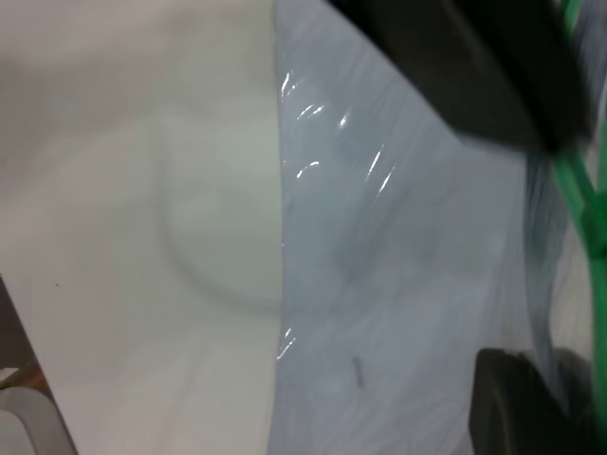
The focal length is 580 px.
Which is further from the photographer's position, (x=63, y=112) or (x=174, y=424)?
(x=63, y=112)

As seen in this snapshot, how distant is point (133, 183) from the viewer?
14.51 inches

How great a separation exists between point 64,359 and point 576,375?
12.38 inches

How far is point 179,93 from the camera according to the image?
1.227 ft

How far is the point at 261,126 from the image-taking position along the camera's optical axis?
0.35 m

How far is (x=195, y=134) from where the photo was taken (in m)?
0.36

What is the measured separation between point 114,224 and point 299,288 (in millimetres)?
130

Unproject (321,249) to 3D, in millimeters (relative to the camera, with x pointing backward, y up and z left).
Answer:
(-323, -10, -13)

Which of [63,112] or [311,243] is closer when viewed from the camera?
[311,243]

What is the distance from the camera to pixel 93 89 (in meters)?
0.39

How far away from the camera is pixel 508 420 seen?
0.09m

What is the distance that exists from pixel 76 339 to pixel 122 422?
2.33 inches

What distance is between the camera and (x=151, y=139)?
0.37 meters

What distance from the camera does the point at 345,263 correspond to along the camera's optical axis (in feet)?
1.04

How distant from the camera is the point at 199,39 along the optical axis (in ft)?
1.24

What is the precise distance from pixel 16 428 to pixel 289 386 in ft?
1.49

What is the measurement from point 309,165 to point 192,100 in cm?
9.4

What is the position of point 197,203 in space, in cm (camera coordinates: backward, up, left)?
(-35.3, 1.8, 6.2)

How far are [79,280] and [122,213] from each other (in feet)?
0.16

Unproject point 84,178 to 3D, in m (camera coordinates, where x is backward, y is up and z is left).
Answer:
(-0.379, 0.035, 0.139)

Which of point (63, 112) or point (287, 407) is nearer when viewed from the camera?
point (287, 407)
